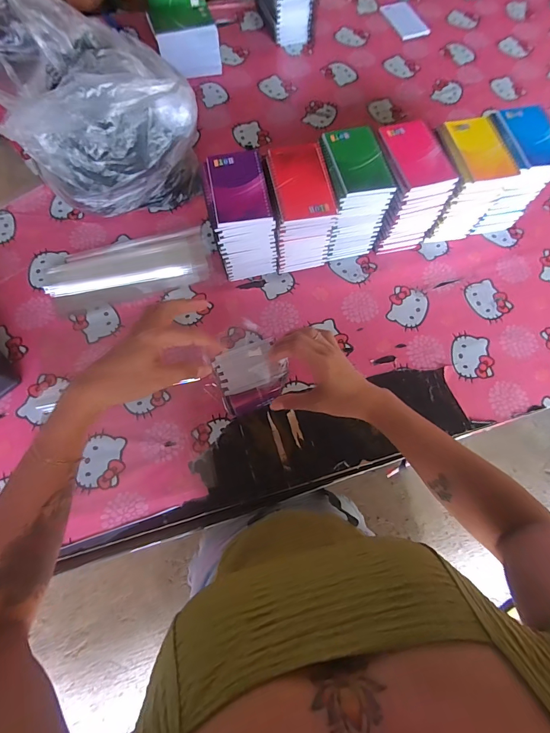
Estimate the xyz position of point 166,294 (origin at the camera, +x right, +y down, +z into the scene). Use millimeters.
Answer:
(-198, -131, 652)

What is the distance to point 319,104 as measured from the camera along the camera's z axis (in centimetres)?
83.9

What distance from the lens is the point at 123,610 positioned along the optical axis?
1264mm

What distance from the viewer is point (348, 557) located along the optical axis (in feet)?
0.89

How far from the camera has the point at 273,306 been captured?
651mm

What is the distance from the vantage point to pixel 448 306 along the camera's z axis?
0.67m

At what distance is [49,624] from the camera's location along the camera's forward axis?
1218mm

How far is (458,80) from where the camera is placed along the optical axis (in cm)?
90.3

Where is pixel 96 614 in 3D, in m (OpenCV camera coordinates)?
(-0.626, 0.871, 1.254)

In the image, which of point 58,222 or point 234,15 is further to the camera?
point 234,15

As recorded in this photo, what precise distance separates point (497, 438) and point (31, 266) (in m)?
1.69

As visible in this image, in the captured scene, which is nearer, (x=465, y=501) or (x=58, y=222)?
(x=465, y=501)

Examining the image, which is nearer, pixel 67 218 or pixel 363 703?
pixel 363 703

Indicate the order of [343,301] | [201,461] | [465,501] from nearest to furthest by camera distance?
1. [465,501]
2. [201,461]
3. [343,301]

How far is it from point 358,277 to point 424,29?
2.648 feet

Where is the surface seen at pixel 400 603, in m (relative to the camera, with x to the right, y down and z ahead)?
(0.080, 0.151, 0.228)

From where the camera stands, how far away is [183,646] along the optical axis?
229mm

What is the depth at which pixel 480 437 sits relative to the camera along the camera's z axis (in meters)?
1.51

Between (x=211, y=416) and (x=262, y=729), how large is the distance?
1.395 feet

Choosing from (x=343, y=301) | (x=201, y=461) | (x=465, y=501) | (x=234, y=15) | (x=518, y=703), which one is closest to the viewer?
(x=518, y=703)

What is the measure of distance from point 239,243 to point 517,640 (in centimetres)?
54.3

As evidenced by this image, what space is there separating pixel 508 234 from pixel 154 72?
27.55 inches

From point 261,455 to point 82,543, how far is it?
281mm
